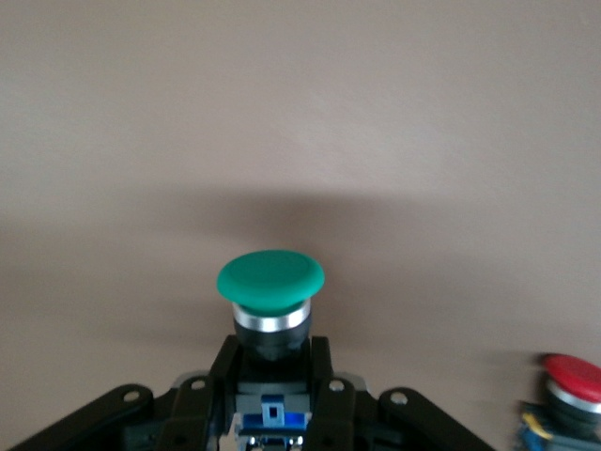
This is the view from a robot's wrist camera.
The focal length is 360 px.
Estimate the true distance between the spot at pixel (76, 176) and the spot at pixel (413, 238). 22.6 cm
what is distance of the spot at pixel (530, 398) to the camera 23.7 cm
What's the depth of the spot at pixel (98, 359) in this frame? 25.9 cm
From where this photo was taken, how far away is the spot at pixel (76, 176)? 24.2 cm
